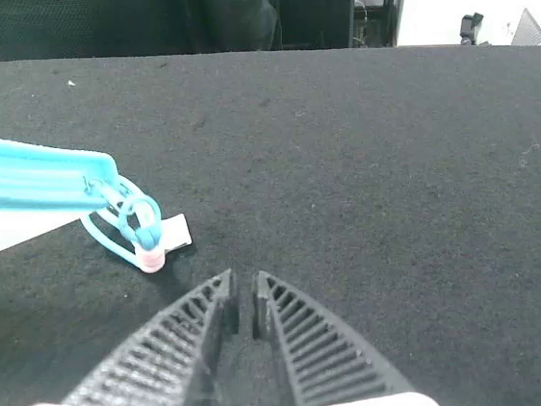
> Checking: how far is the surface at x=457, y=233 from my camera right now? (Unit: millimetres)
249 millimetres.
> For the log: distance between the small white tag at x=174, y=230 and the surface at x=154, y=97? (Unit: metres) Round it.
0.15 metres.
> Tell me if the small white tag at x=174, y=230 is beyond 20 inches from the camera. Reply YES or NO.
NO.
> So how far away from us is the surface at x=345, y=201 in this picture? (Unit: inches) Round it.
11 inches.
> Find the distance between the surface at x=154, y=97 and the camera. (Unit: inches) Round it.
15 inches.
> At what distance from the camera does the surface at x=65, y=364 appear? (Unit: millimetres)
224 millimetres.
